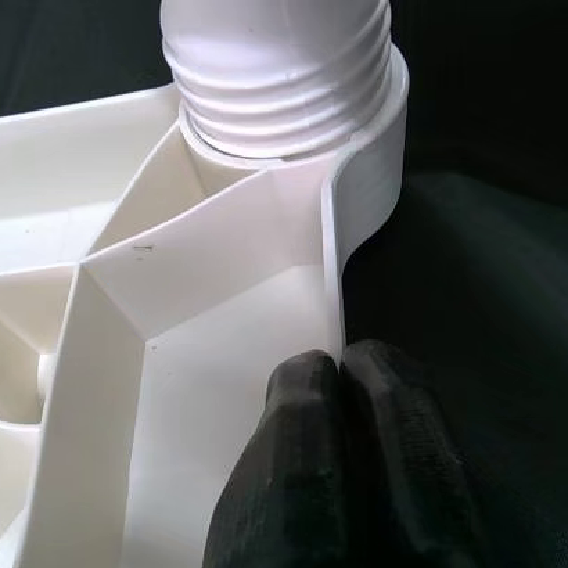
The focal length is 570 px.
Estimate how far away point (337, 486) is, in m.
0.06
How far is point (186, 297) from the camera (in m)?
0.16
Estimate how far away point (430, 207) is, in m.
0.16
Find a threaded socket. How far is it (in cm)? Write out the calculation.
Location: (274, 82)
Opposite edges: (175, 81), (384, 81)
Apparent size = 384 - 175 = 209 px
Real size ≈ 4.6 cm
Depth = focal length * real size / apparent size = 570 * 4.6 / 209 = 12.5 cm
